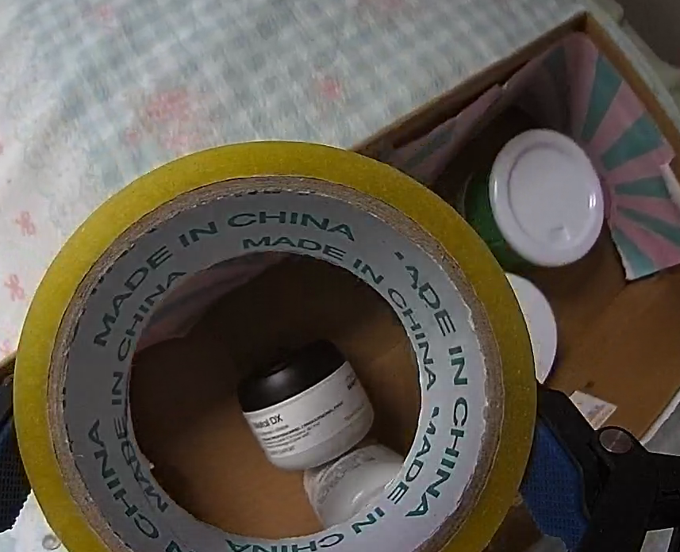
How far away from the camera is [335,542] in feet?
0.31

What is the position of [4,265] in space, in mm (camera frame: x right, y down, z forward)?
(-196, 0, 241)

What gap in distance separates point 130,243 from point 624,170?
0.25m

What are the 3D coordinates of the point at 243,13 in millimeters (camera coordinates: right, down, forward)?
(-59, -167, 276)

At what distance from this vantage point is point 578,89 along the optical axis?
0.746 ft

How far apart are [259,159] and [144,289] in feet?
0.11

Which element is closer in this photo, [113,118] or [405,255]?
[405,255]

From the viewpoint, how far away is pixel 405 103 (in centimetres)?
28.2

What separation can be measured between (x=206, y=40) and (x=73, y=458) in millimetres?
268

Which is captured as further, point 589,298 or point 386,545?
point 589,298

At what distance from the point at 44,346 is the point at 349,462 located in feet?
0.54

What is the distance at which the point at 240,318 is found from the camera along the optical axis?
25.2 cm

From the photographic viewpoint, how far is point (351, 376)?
0.736ft

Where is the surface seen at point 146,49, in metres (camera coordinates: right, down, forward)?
(-0.120, -0.141, 0.266)

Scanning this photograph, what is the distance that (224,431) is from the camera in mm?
245

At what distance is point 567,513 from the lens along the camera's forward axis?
74mm

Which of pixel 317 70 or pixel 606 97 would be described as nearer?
pixel 606 97

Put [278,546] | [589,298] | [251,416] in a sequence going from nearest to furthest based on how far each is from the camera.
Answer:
[278,546] < [251,416] < [589,298]

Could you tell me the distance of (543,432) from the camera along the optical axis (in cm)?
8.7

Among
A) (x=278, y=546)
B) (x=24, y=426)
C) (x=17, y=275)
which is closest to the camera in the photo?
(x=24, y=426)

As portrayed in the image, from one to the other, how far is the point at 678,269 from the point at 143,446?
0.31 m

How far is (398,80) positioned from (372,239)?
22.4 cm

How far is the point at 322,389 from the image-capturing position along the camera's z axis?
20.8 cm
